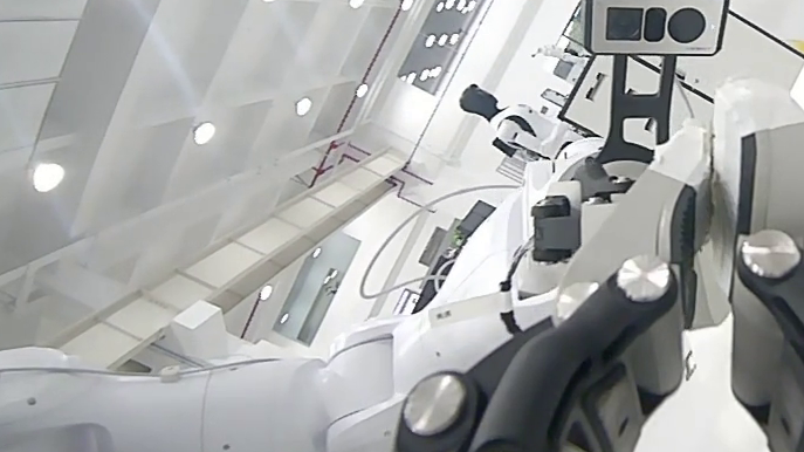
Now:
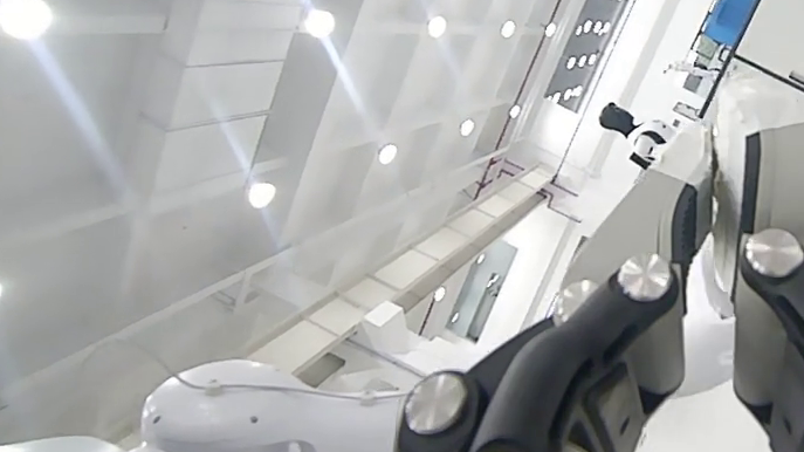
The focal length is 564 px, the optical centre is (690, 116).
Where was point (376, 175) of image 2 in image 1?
[190, 156]
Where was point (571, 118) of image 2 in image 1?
[428, 101]
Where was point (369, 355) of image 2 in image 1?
[179, 361]
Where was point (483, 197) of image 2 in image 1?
[322, 184]
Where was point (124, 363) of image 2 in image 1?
out of view
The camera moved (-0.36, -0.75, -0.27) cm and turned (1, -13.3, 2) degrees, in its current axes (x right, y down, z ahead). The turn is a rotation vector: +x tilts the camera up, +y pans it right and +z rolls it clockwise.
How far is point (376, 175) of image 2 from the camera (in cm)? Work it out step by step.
Match in image 1: (190, 156)
Lens distortion: too large to triangulate
Estimated depth ~ 525.8 cm
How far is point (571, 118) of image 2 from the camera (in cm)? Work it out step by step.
Match in image 1: (428, 101)
Lens distortion: small
With the camera's turn undone = (428, 101) rotated by (-1, 13.3, -2) degrees = (574, 118)
Parallax in x = 574 - 571 = 3 px, too small to triangulate
Estimated depth ~ 694.8 cm
